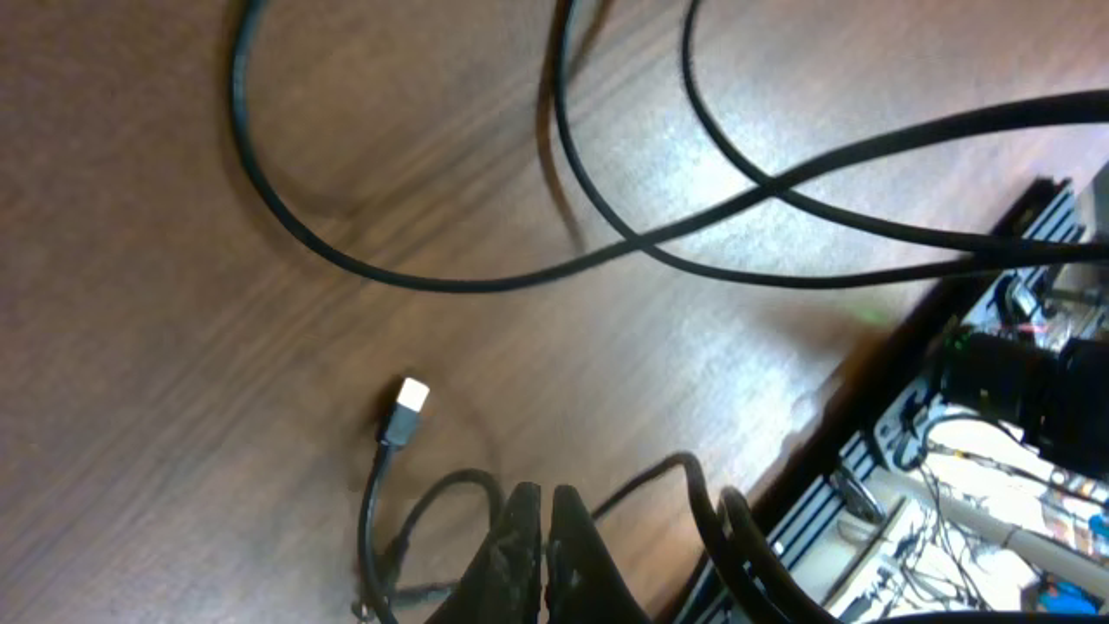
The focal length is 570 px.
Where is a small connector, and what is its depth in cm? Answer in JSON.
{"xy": [402, 422], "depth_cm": 27.0}
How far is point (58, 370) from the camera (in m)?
0.207
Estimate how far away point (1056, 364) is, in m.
0.389
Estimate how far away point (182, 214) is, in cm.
21.2
